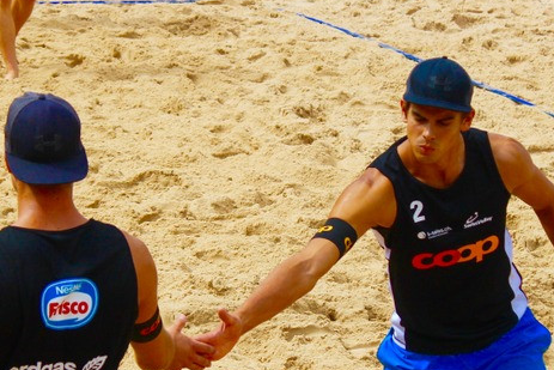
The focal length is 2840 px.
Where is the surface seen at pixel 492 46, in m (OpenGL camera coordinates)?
(1.23, 0.80, -16.35)

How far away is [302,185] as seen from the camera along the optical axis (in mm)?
12100

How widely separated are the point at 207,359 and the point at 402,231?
0.71 metres

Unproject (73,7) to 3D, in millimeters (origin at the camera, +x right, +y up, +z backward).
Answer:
(-1259, 1098, -17548)

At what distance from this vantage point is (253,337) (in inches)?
386

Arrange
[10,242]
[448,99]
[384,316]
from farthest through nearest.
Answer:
[384,316]
[448,99]
[10,242]

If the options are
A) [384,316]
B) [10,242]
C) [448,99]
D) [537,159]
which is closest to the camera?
[10,242]

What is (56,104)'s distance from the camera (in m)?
5.24

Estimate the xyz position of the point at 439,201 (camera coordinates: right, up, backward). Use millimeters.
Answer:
(378, -39, -6634)

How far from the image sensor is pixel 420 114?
651 centimetres

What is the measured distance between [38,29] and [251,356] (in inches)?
284

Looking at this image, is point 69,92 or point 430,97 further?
point 69,92

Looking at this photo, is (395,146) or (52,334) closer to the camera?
(52,334)

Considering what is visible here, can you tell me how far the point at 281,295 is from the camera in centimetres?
644

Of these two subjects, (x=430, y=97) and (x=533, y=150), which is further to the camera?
(x=533, y=150)

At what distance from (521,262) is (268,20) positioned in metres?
6.19

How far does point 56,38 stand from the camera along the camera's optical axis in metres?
16.1

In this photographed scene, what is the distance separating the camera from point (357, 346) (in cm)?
976

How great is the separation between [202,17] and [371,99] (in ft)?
9.64

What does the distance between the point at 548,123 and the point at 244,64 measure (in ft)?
6.81

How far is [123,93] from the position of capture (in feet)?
46.7

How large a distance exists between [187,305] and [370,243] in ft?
4.38

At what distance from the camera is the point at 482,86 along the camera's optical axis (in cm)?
1491
